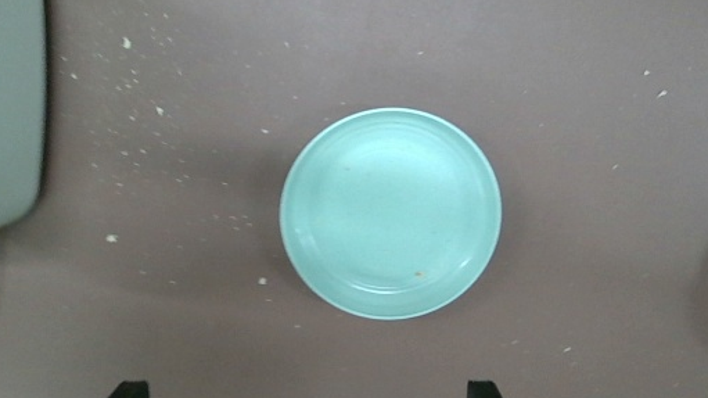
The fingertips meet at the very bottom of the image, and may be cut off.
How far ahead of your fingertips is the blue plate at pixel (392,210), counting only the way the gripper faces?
approx. 0.342 m

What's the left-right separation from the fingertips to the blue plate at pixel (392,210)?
0.055 m to the right

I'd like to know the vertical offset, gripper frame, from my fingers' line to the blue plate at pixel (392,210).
0.013 m up

